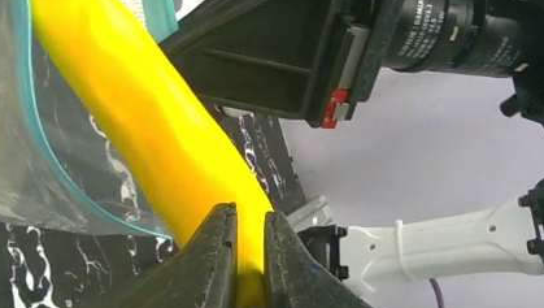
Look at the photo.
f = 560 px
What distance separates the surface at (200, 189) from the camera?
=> It's roughly 5.6 inches from the lens.
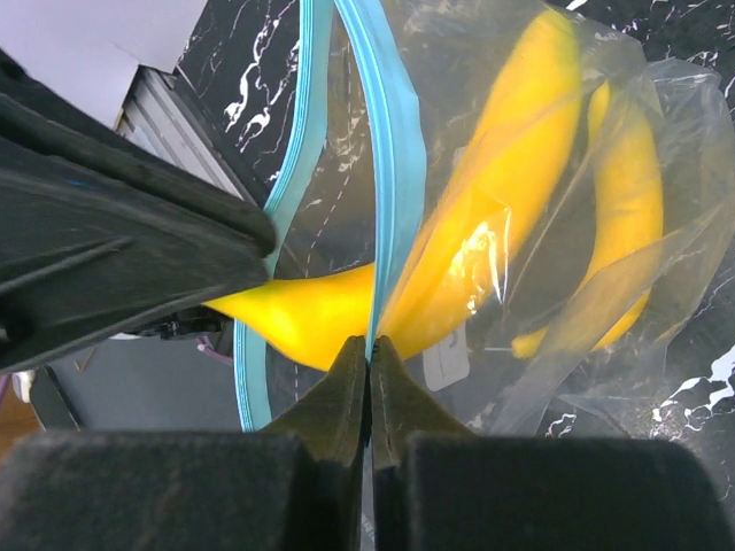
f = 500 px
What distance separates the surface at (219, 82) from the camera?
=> It's roughly 21.0 inches from the lens.
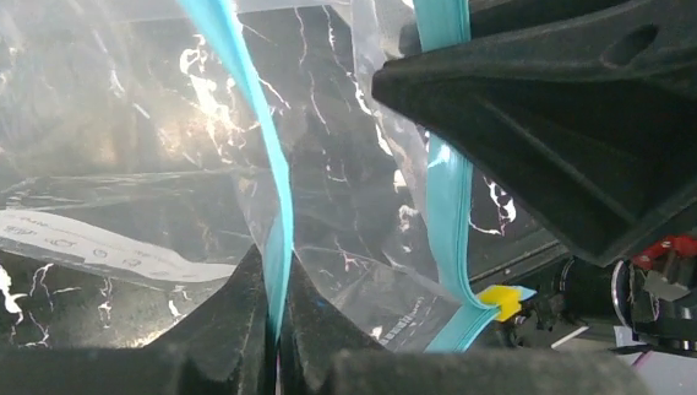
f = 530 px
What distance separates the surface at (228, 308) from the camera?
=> It's roughly 3.7 inches from the lens.
